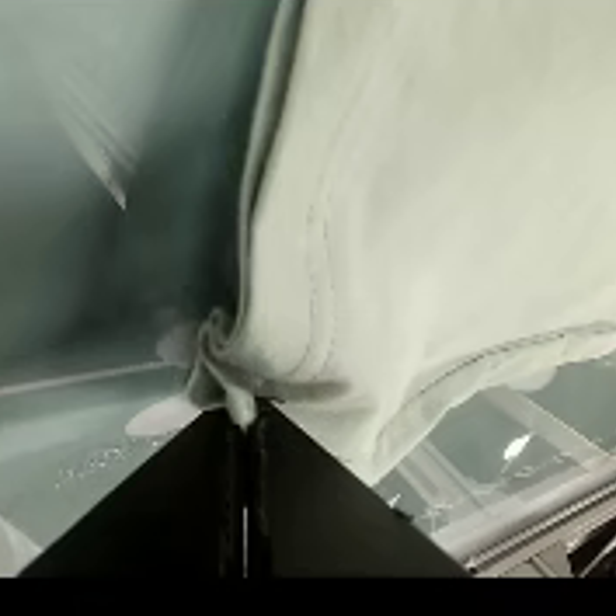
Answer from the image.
distance from camera to the surface at [234, 245]: 150 millimetres.
the surface at [92, 217] range from camera: 126 millimetres.
the surface at [85, 210] distance from lens: 124 millimetres.
real distance the surface at [116, 321] to the surface at [234, 245]: 25 millimetres.
the surface at [106, 46] camera range: 108 millimetres.
the surface at [217, 144] distance from lens: 132 millimetres.
